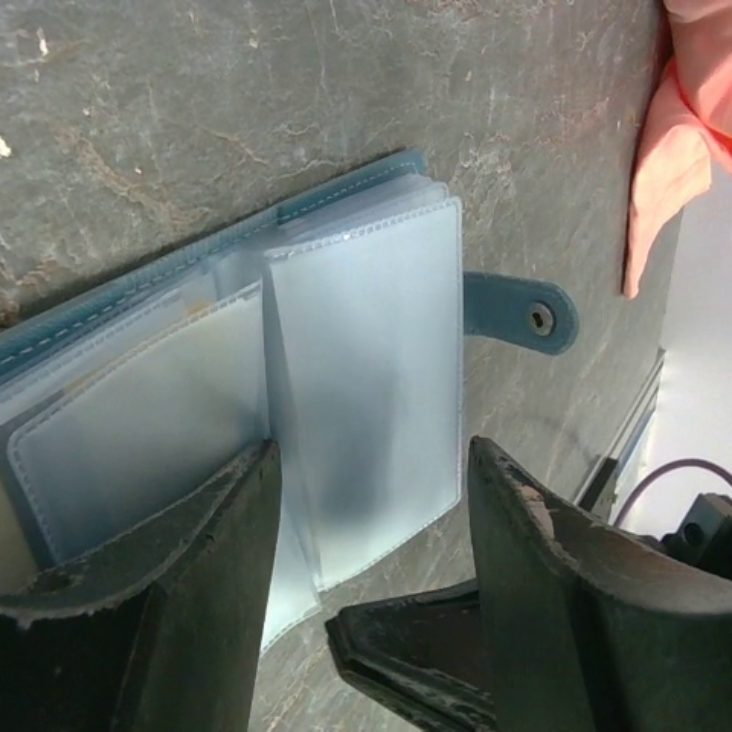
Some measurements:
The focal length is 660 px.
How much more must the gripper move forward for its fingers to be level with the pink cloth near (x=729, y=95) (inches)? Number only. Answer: 10.6
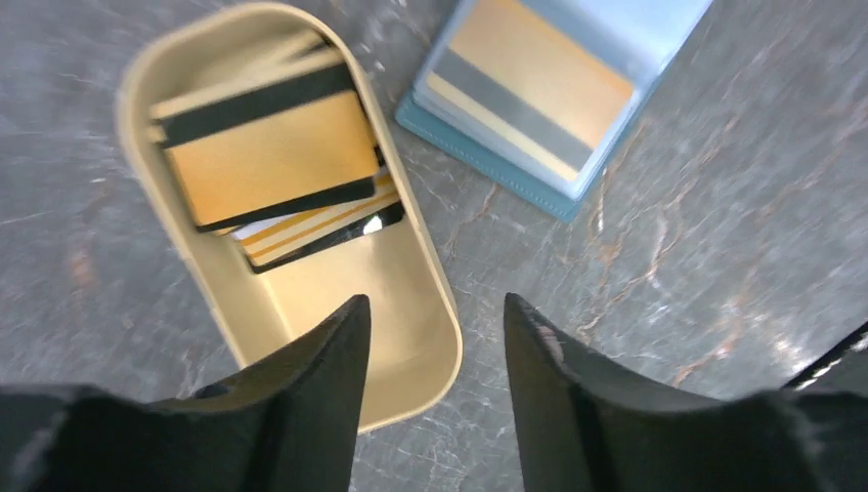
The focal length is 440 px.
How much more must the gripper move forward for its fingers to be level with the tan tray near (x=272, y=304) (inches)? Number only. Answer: 1.9
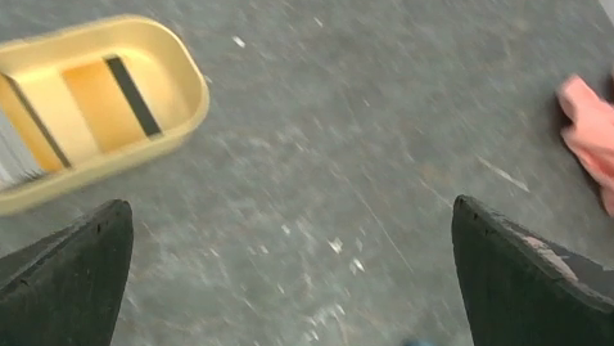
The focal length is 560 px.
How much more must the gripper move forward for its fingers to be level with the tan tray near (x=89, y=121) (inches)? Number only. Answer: 7.4
